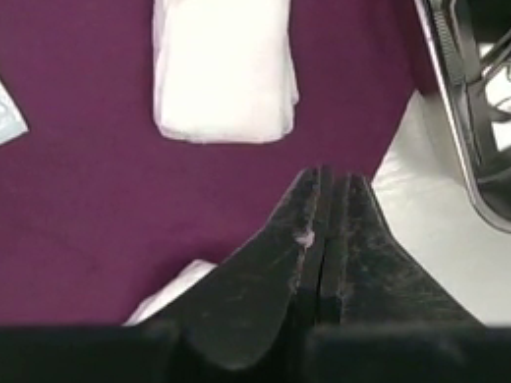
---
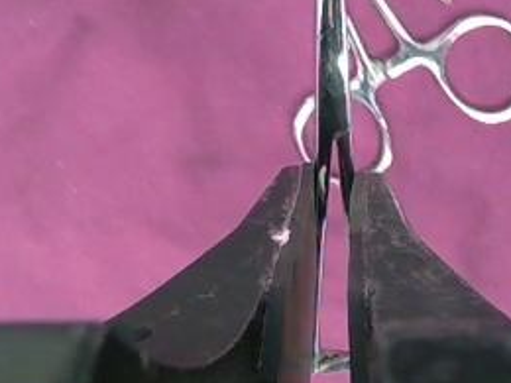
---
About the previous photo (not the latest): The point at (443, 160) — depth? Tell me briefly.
Around 0.34 metres.
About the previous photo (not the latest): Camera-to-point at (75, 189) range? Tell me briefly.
0.31 metres from the camera.
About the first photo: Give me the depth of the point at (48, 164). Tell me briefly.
0.31 metres from the camera.
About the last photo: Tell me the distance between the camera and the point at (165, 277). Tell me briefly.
Looks like 0.22 metres.
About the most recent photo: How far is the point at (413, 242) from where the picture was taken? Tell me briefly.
It's roughly 0.10 metres from the lens.
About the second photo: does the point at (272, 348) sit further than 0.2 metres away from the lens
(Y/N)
N.
